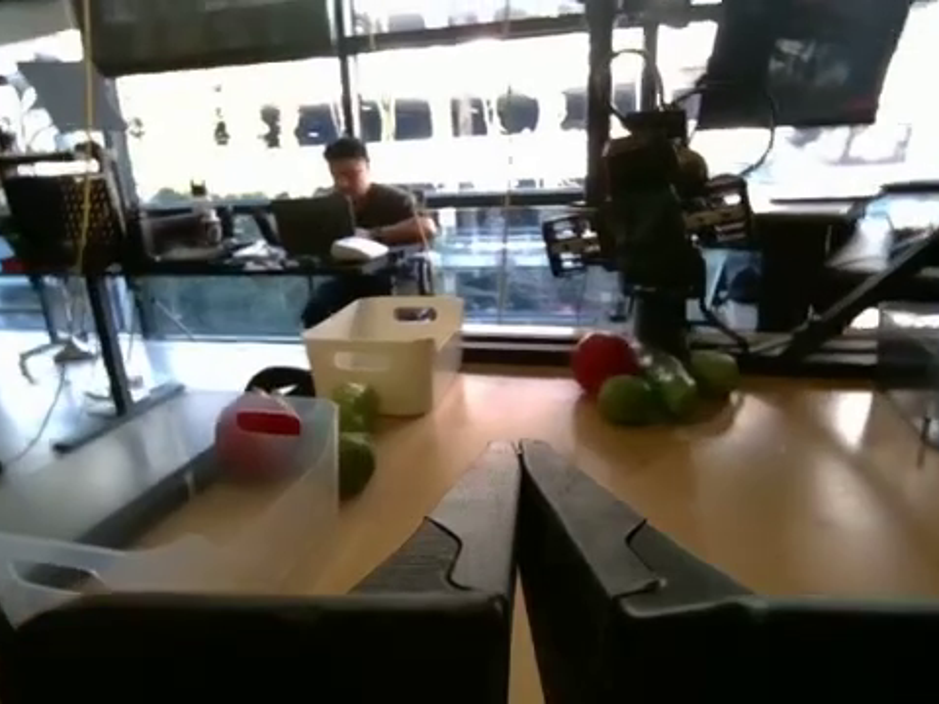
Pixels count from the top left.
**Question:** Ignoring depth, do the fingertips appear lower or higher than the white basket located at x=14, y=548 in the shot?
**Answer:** higher

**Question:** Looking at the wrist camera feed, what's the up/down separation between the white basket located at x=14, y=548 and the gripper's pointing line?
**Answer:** down 14.0 cm

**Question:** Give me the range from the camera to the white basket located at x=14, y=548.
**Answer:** approx. 31.2 cm

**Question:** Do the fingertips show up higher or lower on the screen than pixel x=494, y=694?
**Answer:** higher

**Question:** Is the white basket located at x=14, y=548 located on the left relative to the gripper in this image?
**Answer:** yes

